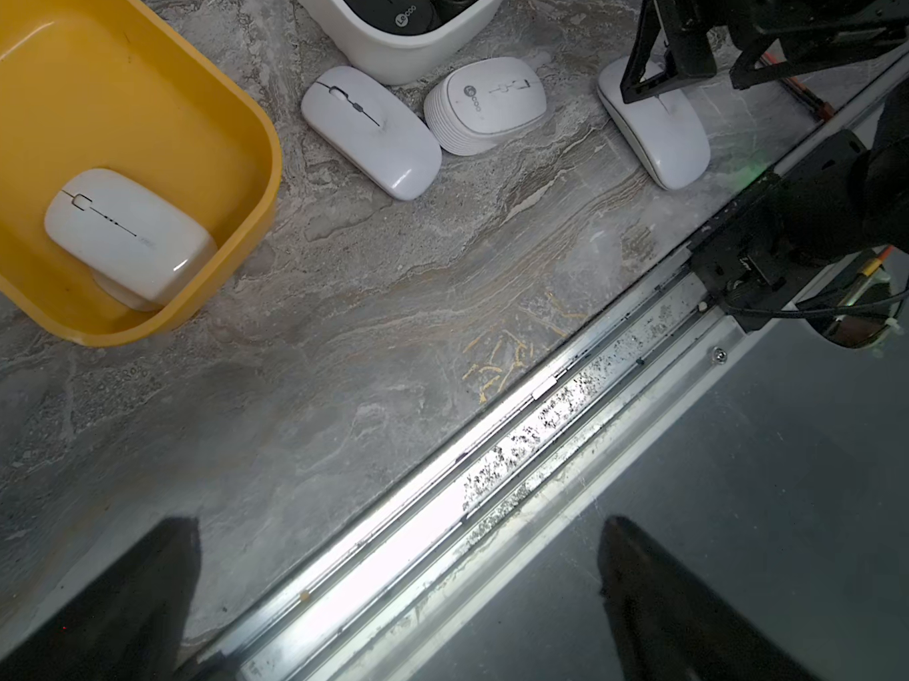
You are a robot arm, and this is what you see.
**Question:** Looking at the image, how far left or right of the fingertips is the yellow bin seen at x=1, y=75?
**Answer:** 11.1 inches left.

**Question:** depth of the yellow bin
**Answer:** 12.5 inches.

**Question:** Which way is the long white mouse seen at x=143, y=244, left or right of the gripper jaws?
**Answer:** Left.

**Question:** In the tool frame, what's the up-or-down component of the offset to the yellow bin from the tool axis?
**Answer:** 2.9 inches up.

**Question:** How far ahead of your fingertips is the long white mouse seen at x=143, y=244, counting only the way the gripper faces?
**Answer:** 7.8 inches.

